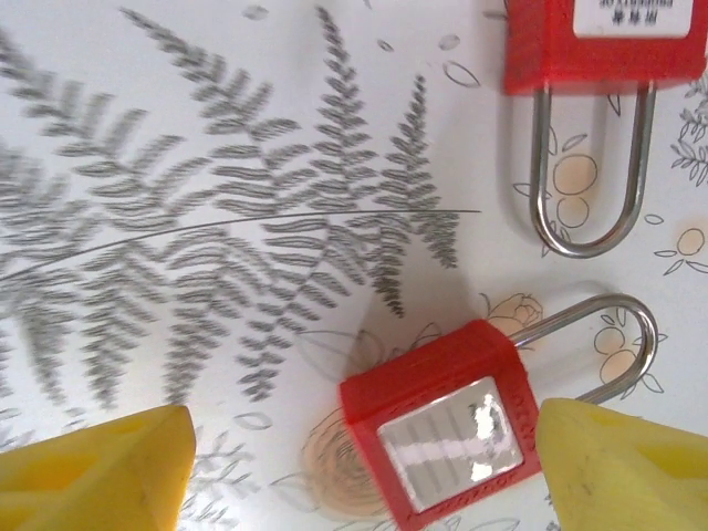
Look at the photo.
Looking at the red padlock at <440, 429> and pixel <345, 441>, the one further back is pixel <345, 441>.
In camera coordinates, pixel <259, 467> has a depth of 12.3 cm.
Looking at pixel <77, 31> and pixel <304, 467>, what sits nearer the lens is pixel <77, 31>.
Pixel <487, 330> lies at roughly 11.3 cm from the camera.
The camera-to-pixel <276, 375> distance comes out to 11.8 cm.
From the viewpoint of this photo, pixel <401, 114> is 10.8 cm away.
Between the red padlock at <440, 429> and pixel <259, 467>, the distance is 5.5 cm.
